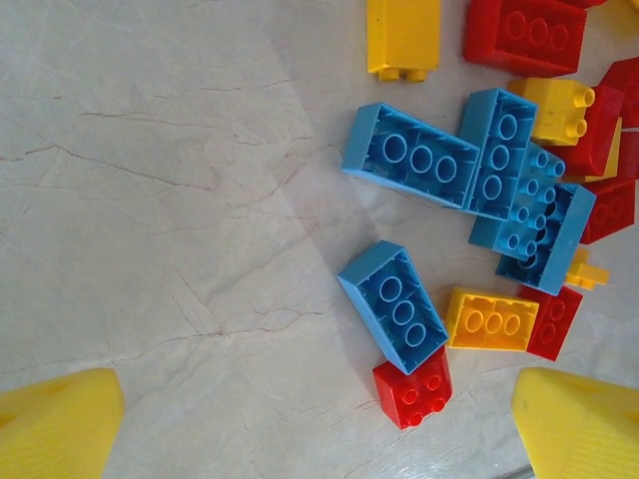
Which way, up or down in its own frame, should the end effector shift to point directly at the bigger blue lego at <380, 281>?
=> Down
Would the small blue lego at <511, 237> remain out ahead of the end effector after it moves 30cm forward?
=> No
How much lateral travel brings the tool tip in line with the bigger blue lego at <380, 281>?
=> 3.2cm to the right
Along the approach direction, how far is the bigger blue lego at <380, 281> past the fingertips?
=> ~9.3cm
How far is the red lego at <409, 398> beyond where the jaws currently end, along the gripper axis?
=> ~8.4cm
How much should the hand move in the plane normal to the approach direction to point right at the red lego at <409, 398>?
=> 5.1cm to the right, 9.7cm down
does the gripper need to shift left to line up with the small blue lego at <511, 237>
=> No
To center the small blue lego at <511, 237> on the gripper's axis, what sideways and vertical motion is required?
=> 10.9cm to the right, 2.0cm down
